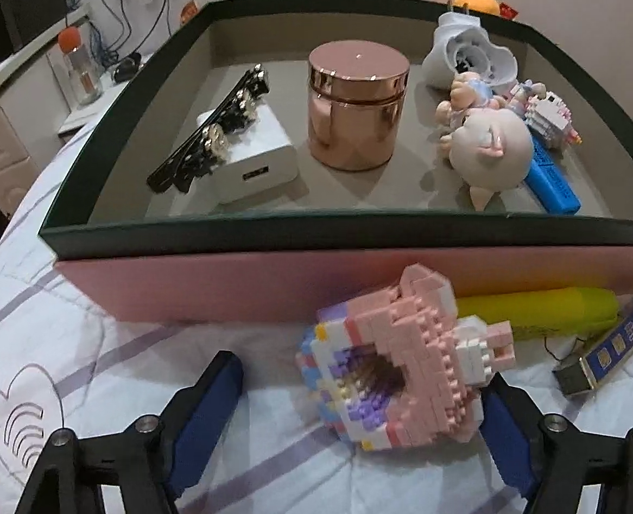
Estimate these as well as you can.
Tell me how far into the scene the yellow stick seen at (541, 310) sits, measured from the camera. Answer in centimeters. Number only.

10.3

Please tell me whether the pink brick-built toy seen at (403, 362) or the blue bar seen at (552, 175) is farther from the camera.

blue bar

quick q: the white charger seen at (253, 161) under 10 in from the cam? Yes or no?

yes

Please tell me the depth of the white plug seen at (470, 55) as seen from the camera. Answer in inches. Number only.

7.0

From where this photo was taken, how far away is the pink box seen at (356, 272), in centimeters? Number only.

9.5

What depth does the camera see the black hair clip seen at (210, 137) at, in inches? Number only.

4.9

